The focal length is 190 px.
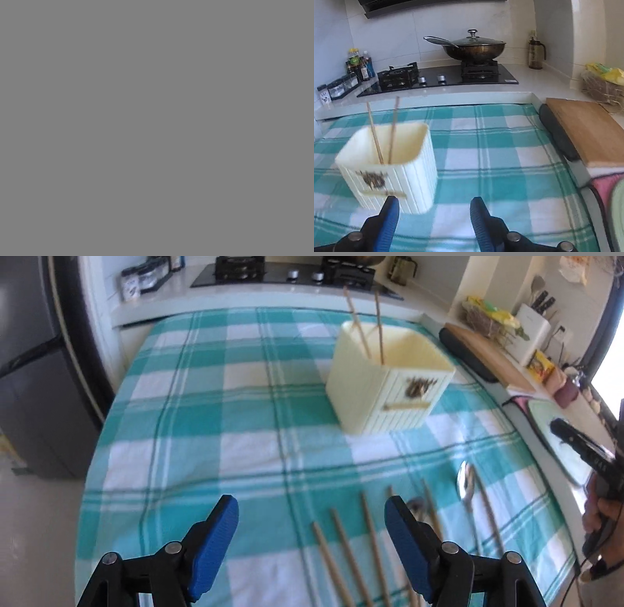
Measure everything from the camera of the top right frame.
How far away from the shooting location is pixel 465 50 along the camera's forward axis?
777mm

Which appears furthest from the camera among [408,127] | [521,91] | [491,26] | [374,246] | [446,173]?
[491,26]

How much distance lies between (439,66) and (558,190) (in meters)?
1.020

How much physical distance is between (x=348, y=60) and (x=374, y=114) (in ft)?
2.128

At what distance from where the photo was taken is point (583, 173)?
311 mm

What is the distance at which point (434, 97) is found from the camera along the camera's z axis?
693mm

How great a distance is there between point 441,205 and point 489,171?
13.2 centimetres

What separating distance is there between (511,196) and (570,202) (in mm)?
125

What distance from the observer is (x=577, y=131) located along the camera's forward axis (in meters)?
0.391

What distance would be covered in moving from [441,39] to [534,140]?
0.481 meters

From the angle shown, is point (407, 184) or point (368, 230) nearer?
point (368, 230)

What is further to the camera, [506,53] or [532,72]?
[506,53]

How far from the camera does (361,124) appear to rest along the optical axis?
636mm

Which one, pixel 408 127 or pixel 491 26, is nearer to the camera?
pixel 408 127

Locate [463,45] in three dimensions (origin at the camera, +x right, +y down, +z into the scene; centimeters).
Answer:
(-1.1, -34.9, 76.0)

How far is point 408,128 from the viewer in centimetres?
35.2

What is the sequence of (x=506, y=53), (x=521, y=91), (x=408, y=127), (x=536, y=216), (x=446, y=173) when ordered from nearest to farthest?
(x=536, y=216)
(x=408, y=127)
(x=446, y=173)
(x=521, y=91)
(x=506, y=53)

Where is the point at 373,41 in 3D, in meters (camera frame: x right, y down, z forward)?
(-0.616, -0.613, 1.074)

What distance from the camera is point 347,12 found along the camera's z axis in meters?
0.939

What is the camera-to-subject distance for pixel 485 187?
0.364 m

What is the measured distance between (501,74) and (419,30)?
0.617 metres

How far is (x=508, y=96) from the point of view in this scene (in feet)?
2.254

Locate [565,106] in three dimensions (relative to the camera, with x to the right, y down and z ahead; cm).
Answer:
(29.7, -6.7, 51.4)
